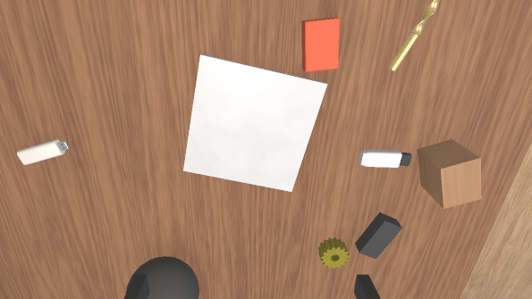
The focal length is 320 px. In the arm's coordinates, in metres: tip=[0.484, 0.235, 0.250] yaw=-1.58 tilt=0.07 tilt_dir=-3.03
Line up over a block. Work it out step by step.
Block: at (320, 44)
Going straight down, the gripper lands at: (248, 135)
Offset right in the picture ≈ 0.053 m
Offset up in the picture ≈ 0.075 m
Picture right, in the arm's axes = (cos(yaw), sin(yaw)) = (cos(-1.58), sin(-1.58)) = (-0.009, -1.000)
Picture up, in the arm's axes = (-sin(yaw), cos(yaw)) = (1.000, -0.009)
Move = offset right × picture right + offset up × picture up = 0.053 × (-0.009, -1.000) + 0.075 × (1.000, -0.009) = (0.075, -0.054) m
New position = tip + move = (0.484, 0.235) + (0.075, -0.054) = (0.559, 0.181) m
Length of the move = √(0.075² + (-0.054)²) = 0.092 m
Already lined up (within 0.02 m)? 0.092 ≥ 0.02, so no
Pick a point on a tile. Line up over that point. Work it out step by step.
Tile: at (250, 123)
Going straight down, the gripper lands at: (248, 135)
Offset right in the picture ≈ 0.002 m
Offset up in the picture ≈ 0.011 m
Picture right, in the arm's axes = (cos(yaw), sin(yaw)) = (cos(-1.58), sin(-1.58)) = (-0.009, -1.000)
Picture up, in the arm's axes = (-sin(yaw), cos(yaw)) = (1.000, -0.009)
Move = offset right × picture right + offset up × picture up = 0.002 × (-0.009, -1.000) + 0.011 × (1.000, -0.009) = (0.011, -0.002) m
New position = tip + move = (0.484, 0.235) + (0.011, -0.002) = (0.495, 0.233) m
Length of the move = √(0.011² + (-0.002)²) = 0.011 m
Already lined up (within 0.02 m)? 0.011 < 0.02, so yes
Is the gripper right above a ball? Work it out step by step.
Ball: at (167, 294)
Going straight down, the gripper lands at: (248, 135)
Offset right in the picture ≈ -0.076 m
Offset up in the picture ≈ -0.134 m
Picture right, in the arm's axes = (cos(yaw), sin(yaw)) = (cos(-1.58), sin(-1.58)) = (-0.009, -1.000)
Picture up, in the arm's axes = (-sin(yaw), cos(yaw)) = (1.000, -0.009)
Move = offset right × picture right + offset up × picture up = -0.076 × (-0.009, -1.000) + (-0.134) × (1.000, -0.009) = (-0.133, 0.077) m
New position = tip + move = (0.484, 0.235) + (-0.133, 0.077) = (0.351, 0.312) m
Length of the move = √((-0.133)² + 0.077²) = 0.154 m
Lined up (within 0.02 m)? 0.154 ≥ 0.02, so no
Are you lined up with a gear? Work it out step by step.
Gear: at (333, 253)
Going straight down, the gripper lands at: (248, 135)
Offset right in the picture ≈ 0.086 m
Offset up in the picture ≈ -0.126 m
Picture right, in the arm's axes = (cos(yaw), sin(yaw)) = (cos(-1.58), sin(-1.58)) = (-0.009, -1.000)
Picture up, in the arm's axes = (-sin(yaw), cos(yaw)) = (1.000, -0.009)
Move = offset right × picture right + offset up × picture up = 0.086 × (-0.009, -1.000) + (-0.126) × (1.000, -0.009) = (-0.127, -0.085) m
New position = tip + move = (0.484, 0.235) + (-0.127, -0.085) = (0.357, 0.150) m
Length of the move = √((-0.127)² + (-0.085)²) = 0.153 m
Lined up (within 0.02 m)? 0.153 ≥ 0.02, so no
